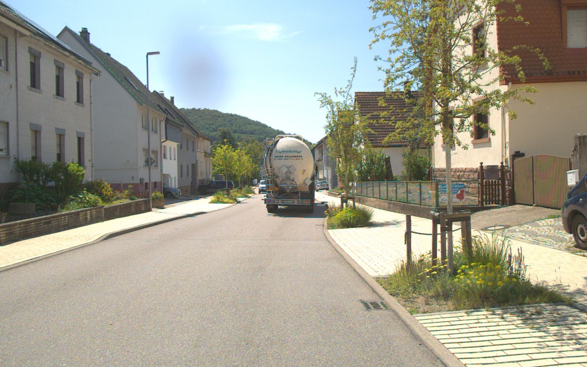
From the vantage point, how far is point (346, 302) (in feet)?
22.6

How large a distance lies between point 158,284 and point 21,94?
15905 millimetres

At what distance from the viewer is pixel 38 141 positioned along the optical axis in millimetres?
22516

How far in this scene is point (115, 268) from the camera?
9901 mm

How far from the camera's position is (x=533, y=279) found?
23.5 feet

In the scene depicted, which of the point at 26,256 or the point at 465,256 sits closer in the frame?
the point at 465,256

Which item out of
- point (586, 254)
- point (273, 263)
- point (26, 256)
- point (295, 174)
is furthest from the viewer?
point (295, 174)

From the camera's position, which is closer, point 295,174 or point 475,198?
point 475,198

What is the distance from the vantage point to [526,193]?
56.3 feet

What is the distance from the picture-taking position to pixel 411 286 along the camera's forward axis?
732 cm

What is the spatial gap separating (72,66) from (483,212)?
66.7ft

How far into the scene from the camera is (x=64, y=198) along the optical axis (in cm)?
2040

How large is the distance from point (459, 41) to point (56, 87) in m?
21.6

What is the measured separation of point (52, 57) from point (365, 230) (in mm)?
16387

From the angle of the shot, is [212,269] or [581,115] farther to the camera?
[581,115]

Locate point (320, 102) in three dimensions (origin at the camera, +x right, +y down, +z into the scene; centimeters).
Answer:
(100, -287, 1955)

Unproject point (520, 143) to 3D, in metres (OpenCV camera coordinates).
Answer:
(7.90, -1.30, 18.18)

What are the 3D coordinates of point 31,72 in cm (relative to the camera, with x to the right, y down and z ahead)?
(-1100, -443, 2193)

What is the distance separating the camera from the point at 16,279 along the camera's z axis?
893 centimetres

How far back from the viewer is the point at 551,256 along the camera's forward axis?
30.6 ft

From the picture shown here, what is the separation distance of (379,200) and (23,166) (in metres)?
16.9

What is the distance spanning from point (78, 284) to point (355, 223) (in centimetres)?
1170

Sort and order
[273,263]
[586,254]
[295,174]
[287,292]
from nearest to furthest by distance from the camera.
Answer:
1. [287,292]
2. [586,254]
3. [273,263]
4. [295,174]
